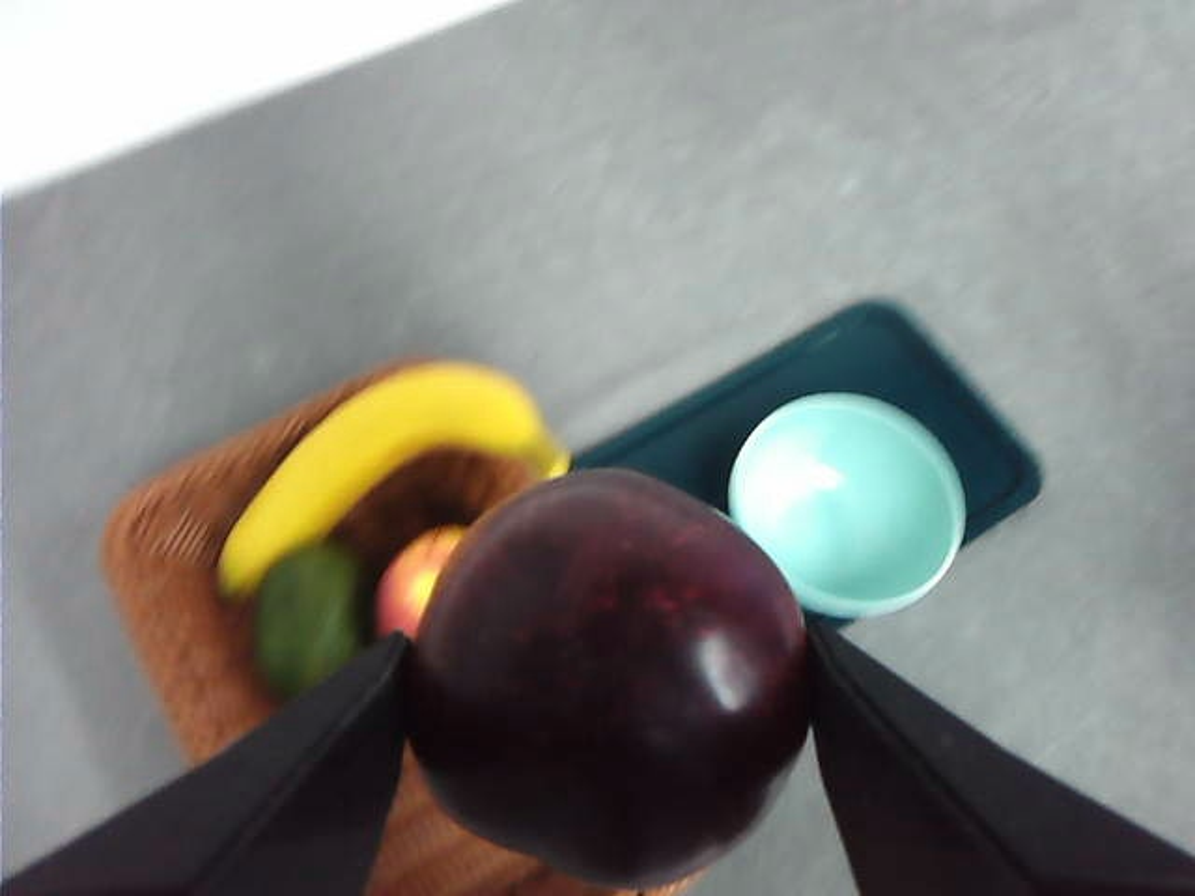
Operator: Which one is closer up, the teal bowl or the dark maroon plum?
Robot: dark maroon plum
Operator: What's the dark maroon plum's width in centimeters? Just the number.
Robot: 5.1
